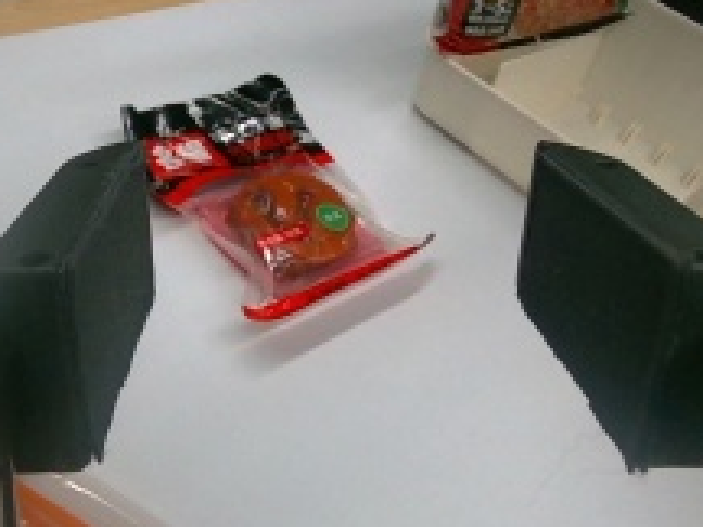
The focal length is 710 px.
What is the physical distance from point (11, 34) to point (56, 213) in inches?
16.23

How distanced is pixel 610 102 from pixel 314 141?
22.9 centimetres

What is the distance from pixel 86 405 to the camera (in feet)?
0.254

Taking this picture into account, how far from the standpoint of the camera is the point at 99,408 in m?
0.081

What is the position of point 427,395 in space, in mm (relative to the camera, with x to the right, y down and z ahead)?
(32, 57, 314)

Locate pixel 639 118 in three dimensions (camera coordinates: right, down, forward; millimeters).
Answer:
(196, -100, 494)

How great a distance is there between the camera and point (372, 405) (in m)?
0.302

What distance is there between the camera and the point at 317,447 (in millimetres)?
281

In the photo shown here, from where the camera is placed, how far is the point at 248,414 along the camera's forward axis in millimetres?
281

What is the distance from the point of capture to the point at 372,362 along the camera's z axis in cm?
31.7

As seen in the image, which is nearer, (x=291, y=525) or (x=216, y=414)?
(x=291, y=525)

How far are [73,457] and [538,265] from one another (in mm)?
68

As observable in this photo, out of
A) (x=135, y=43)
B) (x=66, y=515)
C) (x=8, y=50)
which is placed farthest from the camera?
(x=135, y=43)

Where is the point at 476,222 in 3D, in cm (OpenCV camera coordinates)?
(7.0, -2.4, 40.8)

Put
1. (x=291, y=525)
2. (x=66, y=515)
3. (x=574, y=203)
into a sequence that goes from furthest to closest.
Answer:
(x=291, y=525), (x=66, y=515), (x=574, y=203)

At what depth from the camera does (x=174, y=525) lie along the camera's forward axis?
243mm

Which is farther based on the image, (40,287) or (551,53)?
(551,53)

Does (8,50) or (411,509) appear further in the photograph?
(8,50)

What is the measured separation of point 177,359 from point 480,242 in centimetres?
18.5

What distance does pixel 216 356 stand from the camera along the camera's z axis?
295 mm

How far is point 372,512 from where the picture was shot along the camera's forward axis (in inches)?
10.57

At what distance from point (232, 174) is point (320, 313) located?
0.085 metres

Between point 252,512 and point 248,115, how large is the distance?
0.736 ft
